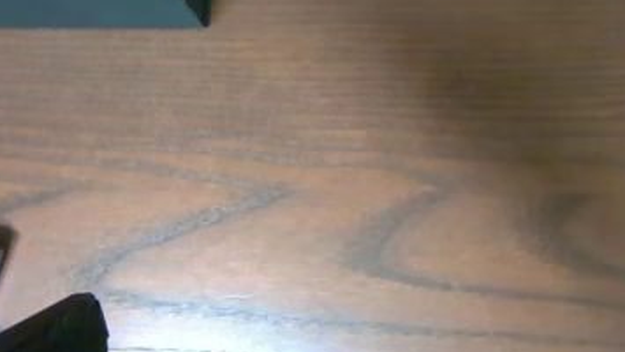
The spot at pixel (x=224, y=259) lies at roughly 30.2 centimetres from the camera.
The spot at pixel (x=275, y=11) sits 31.1 centimetres from the camera.
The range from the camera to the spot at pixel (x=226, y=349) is 29.8 centimetres.
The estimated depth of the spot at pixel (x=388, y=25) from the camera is 30.6 centimetres.
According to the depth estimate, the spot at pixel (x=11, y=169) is 31.3 centimetres from the camera.
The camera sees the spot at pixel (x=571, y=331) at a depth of 28.6 centimetres.
